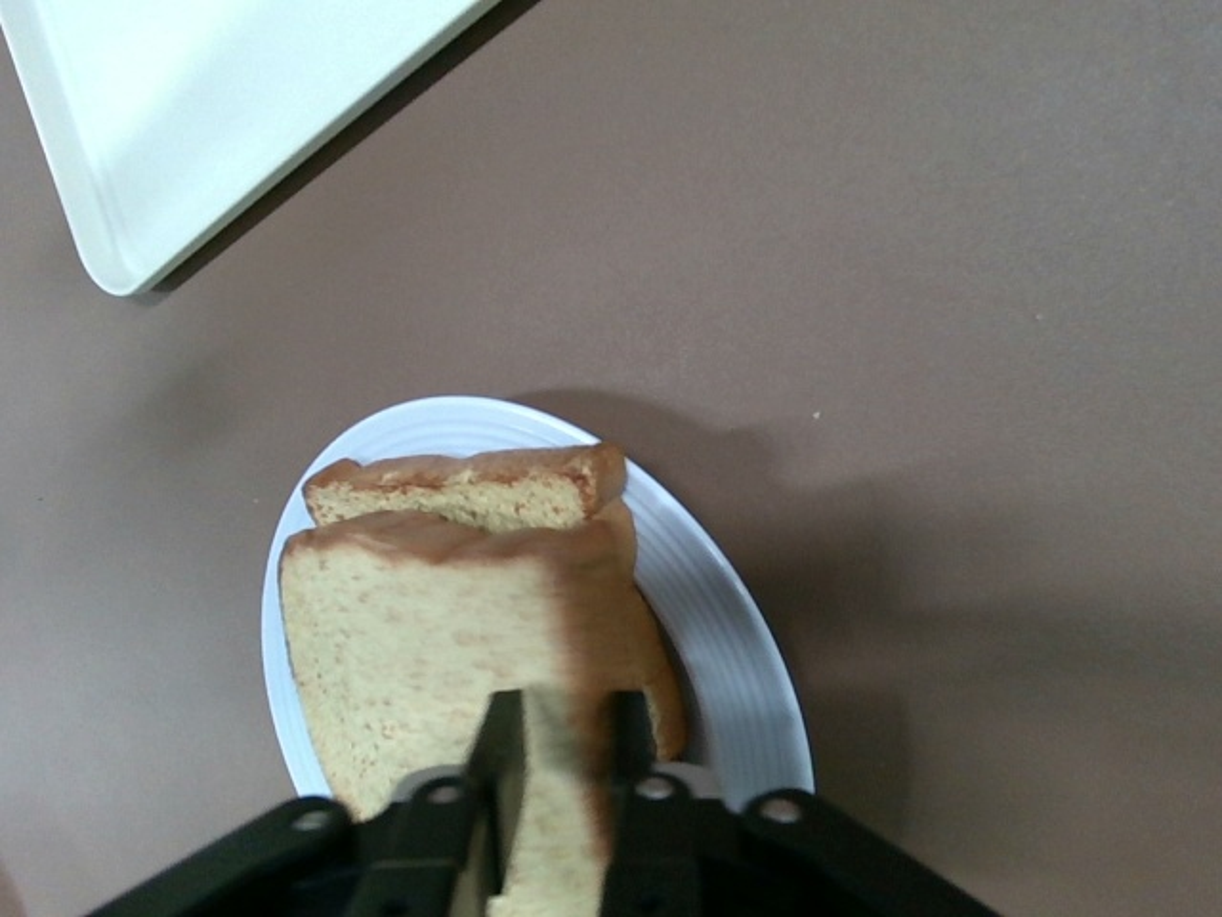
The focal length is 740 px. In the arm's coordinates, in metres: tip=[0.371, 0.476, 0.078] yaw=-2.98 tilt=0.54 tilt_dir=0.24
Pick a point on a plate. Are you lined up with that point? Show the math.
Plate: pixel (730, 614)
Going straight down, the gripper lands at: (574, 724)
Offset right in the picture ≈ 0.020 m
Offset up in the picture ≈ 0.015 m
Picture right, in the arm's axes = (cos(yaw), sin(yaw)) = (cos(-2.98), sin(-2.98)) = (-0.987, -0.161)
Picture up, in the arm's axes = (-sin(yaw), cos(yaw)) = (0.161, -0.987)
Move = offset right × picture right + offset up × picture up = 0.020 × (-0.987, -0.161) + 0.015 × (0.161, -0.987) = (-0.017, -0.018) m
Goal = tip + move = (0.371, 0.476) + (-0.017, -0.018) = (0.354, 0.458) m
Distance to move = √((-0.017)² + (-0.018)²) = 0.025 m
Lined up (within 0.02 m)? 0.025 ≥ 0.02, so no
